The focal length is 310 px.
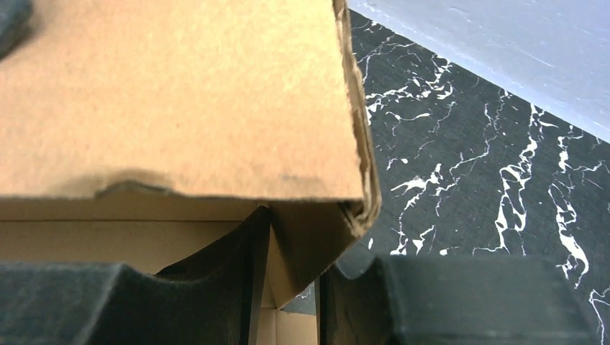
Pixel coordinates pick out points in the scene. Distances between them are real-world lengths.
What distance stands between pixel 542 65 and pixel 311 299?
1.250 ft

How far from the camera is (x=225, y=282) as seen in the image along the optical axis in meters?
0.070

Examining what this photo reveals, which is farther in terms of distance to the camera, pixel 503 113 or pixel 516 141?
pixel 503 113

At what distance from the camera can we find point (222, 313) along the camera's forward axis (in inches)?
2.62

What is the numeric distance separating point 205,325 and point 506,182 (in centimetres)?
31.6

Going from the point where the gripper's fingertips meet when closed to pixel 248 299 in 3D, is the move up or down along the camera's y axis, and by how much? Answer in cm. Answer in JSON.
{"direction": "down", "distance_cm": 2.0}

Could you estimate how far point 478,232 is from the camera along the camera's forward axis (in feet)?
0.849

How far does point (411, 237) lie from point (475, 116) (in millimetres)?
184

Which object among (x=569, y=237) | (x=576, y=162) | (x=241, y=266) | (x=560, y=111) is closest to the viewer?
(x=241, y=266)

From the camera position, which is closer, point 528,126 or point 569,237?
point 569,237

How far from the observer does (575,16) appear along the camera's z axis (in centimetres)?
32.3

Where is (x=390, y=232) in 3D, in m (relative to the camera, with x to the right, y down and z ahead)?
(0.068, 0.045, 0.247)

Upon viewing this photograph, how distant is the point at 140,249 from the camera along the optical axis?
0.213 meters

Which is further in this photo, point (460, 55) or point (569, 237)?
point (460, 55)

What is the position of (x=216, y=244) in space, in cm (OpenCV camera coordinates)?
(-2.7, 2.1, 9.5)

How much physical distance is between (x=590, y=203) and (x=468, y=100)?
155mm

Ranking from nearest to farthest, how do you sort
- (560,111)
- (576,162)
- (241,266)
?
(241,266), (576,162), (560,111)

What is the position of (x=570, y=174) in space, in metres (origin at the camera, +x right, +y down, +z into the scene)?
(0.270, -0.001, 0.314)

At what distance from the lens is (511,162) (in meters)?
0.311

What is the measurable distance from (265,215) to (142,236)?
13.1 cm

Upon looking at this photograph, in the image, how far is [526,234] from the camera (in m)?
0.264

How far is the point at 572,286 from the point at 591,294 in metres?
0.014

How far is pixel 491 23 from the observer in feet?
1.215

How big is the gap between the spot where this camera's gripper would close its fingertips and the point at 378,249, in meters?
0.115

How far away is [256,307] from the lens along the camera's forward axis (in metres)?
0.113

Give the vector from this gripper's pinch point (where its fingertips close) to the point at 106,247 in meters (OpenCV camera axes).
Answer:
(-0.130, 0.032, 0.065)

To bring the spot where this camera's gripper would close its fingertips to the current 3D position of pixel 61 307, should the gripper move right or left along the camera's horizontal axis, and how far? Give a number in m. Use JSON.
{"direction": "left", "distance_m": 0.016}
